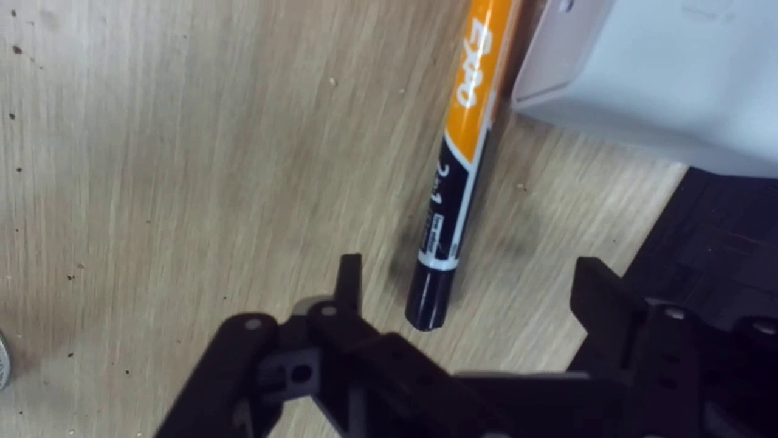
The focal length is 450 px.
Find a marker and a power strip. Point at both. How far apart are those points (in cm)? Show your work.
Marker: at (453, 189), depth ≈ 15.1 cm
Power strip: at (656, 79), depth ≈ 9.8 cm
Offset across the image ≈ 4.2 cm
Depth offset = 15.1 - 9.8 = 5.3 cm
Total distance = √(offset across the image² + depth offset²) = √(4.2² + 5.3²) = 6.8 cm
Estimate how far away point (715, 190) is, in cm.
96.8
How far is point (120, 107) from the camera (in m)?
0.17
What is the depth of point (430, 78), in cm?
15.6
